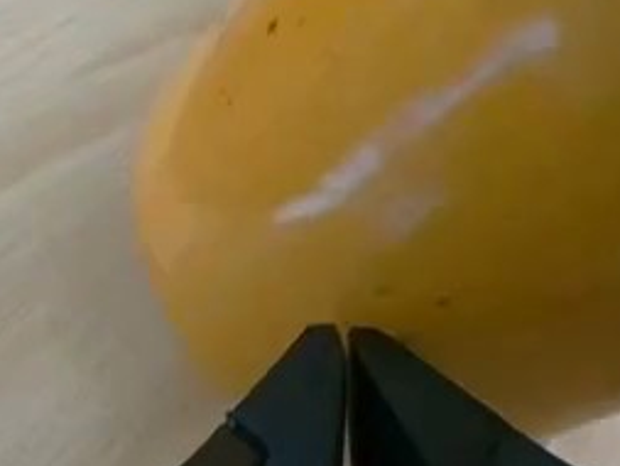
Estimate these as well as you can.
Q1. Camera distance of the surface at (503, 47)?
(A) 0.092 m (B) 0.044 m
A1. A

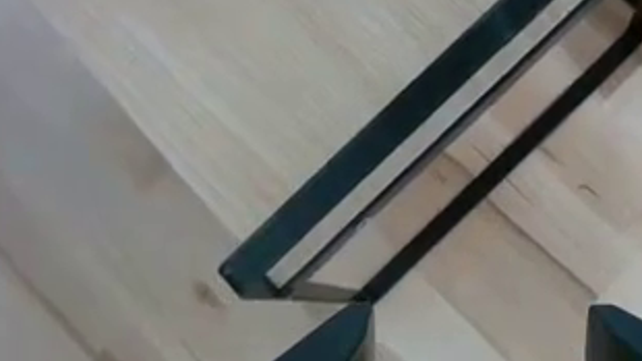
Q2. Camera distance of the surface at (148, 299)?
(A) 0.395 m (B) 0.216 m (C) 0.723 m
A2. A

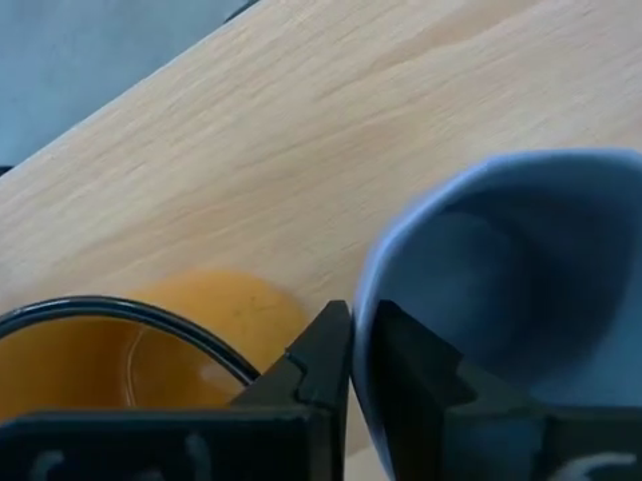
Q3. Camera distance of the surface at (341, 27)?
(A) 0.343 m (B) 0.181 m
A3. B

